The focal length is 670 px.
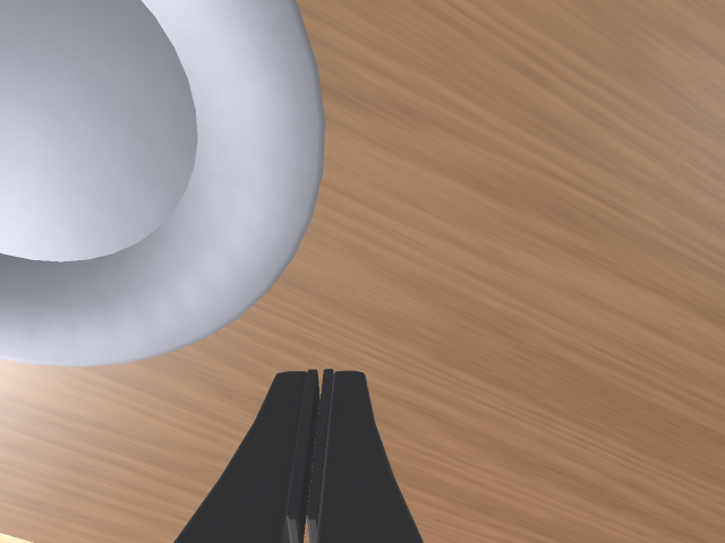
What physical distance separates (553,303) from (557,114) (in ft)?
0.344

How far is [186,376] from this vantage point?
1.253 feet

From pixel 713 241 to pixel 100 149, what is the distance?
29.6 cm

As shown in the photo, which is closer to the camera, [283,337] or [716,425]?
[283,337]

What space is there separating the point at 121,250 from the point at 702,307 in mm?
302

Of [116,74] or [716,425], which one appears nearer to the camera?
[116,74]

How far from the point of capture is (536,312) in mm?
354

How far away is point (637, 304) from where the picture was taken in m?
0.351

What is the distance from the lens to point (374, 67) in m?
0.284

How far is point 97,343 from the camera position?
350 mm

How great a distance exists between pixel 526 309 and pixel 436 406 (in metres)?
0.084

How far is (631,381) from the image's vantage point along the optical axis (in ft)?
1.250

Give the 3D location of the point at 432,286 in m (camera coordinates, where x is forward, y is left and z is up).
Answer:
(0.346, -0.036, -0.008)

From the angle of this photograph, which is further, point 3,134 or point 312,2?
point 3,134

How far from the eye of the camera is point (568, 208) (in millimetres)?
320

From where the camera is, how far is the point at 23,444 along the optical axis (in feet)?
1.355

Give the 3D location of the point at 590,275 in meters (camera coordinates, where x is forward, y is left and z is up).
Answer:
(0.341, -0.118, -0.002)
